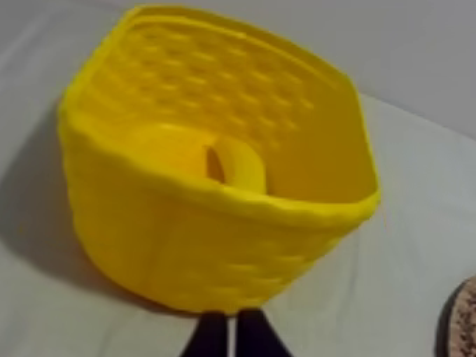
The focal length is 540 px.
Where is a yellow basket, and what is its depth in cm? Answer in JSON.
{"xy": [192, 83], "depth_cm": 47.2}
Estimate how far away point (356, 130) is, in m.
0.37
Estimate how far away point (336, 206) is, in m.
0.29
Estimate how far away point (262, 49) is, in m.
0.45
